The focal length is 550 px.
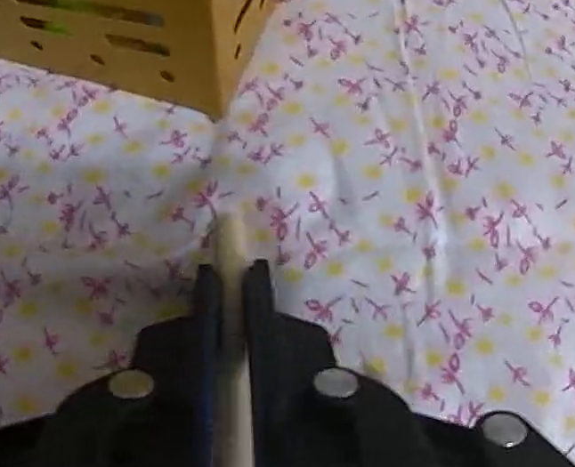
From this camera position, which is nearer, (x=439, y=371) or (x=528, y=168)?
(x=439, y=371)

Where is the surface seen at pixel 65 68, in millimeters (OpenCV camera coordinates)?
(-69, -50, 155)

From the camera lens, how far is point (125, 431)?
7.6 centimetres

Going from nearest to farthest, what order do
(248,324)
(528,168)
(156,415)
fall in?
(156,415)
(248,324)
(528,168)

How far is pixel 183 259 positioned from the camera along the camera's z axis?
13.5cm

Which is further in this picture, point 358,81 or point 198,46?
point 358,81

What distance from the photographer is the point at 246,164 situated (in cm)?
14.7

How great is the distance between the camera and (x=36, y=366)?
121 mm

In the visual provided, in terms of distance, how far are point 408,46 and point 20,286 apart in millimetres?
135

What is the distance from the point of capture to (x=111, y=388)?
0.08 meters

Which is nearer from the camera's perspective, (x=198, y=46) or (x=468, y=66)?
(x=198, y=46)

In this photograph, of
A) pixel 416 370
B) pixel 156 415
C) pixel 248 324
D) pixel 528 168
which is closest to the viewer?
pixel 156 415

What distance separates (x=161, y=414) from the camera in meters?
0.08

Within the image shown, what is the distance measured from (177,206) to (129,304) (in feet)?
0.10

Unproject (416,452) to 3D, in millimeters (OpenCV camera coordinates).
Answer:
(18, 31, 71)

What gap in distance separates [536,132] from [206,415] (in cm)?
12.7

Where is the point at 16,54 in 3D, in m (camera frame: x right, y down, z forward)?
(-0.088, -0.056, 0.155)

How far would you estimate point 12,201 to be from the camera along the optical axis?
0.14m

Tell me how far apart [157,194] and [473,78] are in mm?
102

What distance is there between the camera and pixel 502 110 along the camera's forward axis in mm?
156

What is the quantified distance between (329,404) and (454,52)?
127 mm

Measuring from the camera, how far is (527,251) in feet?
0.45

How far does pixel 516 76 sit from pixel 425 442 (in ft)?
0.43
